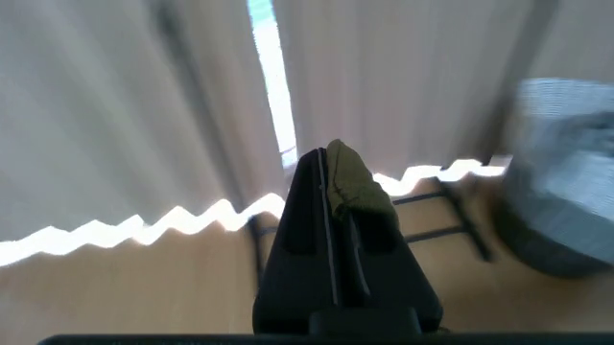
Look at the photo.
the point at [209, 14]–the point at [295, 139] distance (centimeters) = 40.8
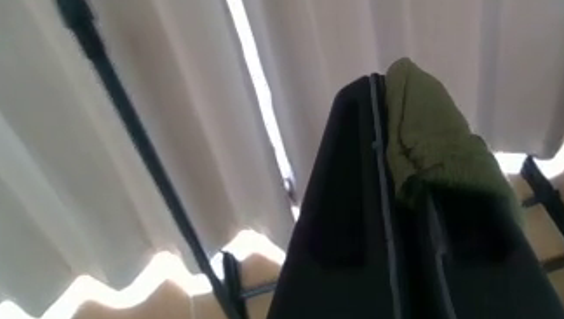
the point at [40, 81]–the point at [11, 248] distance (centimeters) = 45.1
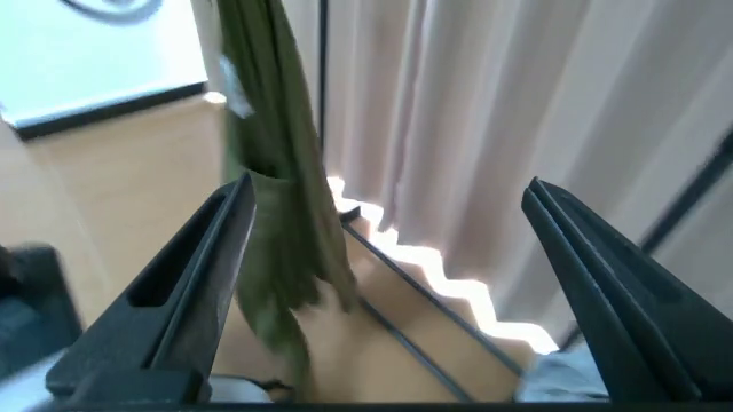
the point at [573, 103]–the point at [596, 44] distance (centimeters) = 10.2
